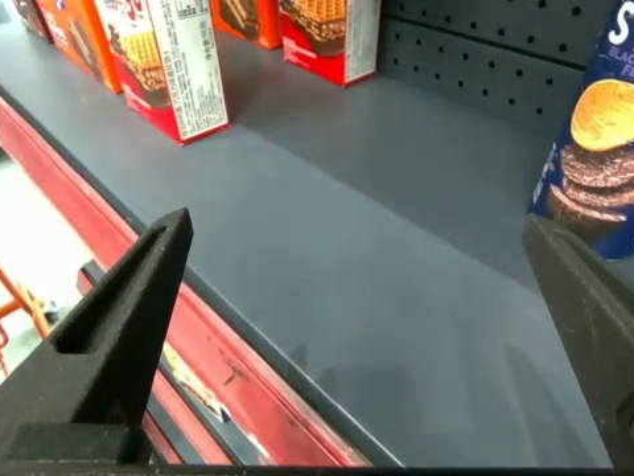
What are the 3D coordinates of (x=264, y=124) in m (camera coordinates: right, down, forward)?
(-0.045, -0.099, 0.382)

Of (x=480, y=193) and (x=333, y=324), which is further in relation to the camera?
(x=480, y=193)

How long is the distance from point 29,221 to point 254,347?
173.6 cm

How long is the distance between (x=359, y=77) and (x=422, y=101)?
80mm

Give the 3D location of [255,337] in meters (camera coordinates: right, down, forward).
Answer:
(-0.032, 0.053, 0.231)

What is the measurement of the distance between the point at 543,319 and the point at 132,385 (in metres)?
0.21

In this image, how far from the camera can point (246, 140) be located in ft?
1.19

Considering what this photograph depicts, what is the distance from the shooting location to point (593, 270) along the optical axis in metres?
0.10

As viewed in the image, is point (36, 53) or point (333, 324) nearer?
point (333, 324)

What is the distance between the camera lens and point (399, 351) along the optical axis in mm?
221

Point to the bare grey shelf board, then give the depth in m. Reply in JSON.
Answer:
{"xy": [345, 226], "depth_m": 0.287}

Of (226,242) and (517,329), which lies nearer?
(517,329)

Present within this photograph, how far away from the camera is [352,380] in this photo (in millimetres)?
211

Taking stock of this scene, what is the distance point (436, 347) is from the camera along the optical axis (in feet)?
0.73

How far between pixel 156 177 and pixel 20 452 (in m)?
0.29

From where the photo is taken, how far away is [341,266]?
0.26 meters

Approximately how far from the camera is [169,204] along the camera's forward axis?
1.010 ft

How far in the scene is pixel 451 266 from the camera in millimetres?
259
